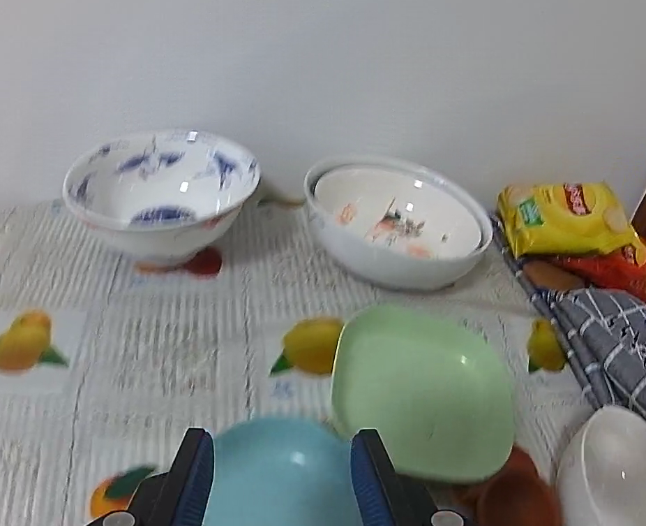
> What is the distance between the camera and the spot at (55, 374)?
268 mm
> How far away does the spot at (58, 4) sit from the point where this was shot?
319 mm
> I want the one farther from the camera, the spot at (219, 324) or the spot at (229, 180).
The spot at (229, 180)
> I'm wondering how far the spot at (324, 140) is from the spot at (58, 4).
334 mm
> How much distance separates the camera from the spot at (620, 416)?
267 mm
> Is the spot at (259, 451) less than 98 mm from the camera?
No
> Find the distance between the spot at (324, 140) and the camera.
481 mm
